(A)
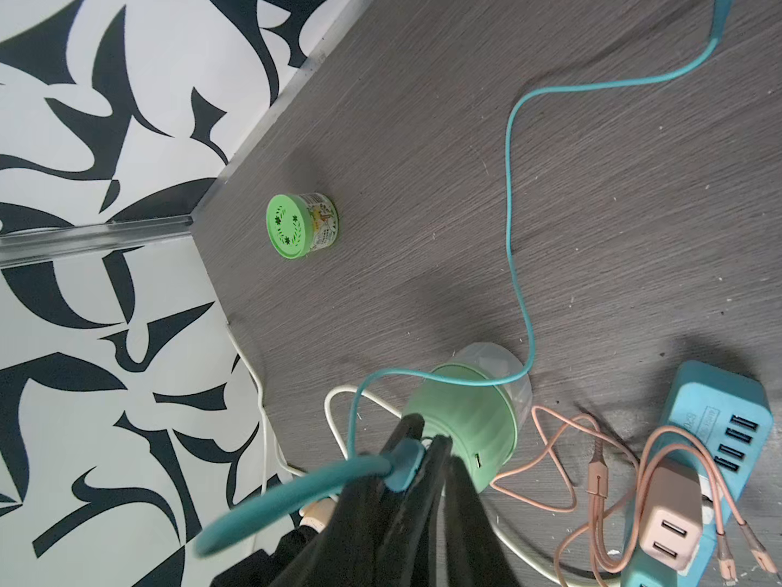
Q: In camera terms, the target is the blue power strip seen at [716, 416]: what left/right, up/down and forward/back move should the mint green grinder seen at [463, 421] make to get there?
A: Right 162 millimetres / up 11 millimetres / back 20 millimetres
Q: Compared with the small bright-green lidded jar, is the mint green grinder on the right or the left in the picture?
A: Right
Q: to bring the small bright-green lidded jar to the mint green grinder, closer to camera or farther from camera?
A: Closer
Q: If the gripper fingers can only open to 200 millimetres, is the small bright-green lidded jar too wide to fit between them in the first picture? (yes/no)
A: No
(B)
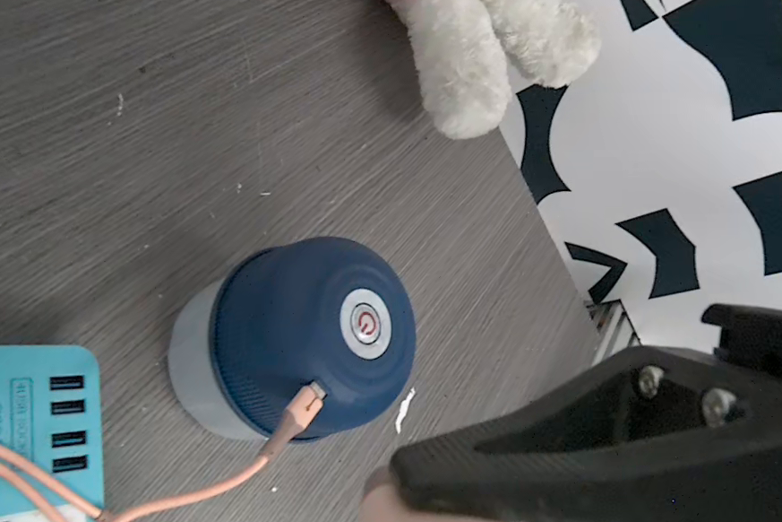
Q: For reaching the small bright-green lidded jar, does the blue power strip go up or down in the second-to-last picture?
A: Up
